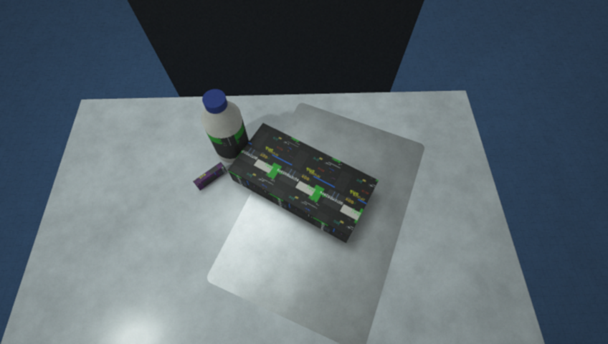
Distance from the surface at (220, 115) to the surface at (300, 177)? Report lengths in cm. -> 14
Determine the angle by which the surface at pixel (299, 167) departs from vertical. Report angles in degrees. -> 90
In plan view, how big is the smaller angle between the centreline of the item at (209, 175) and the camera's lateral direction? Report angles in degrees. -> 41
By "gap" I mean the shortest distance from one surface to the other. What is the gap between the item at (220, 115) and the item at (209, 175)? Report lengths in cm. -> 1
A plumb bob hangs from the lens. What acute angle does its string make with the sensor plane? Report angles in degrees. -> 65
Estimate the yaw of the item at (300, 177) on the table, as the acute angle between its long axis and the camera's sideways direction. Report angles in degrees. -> 30
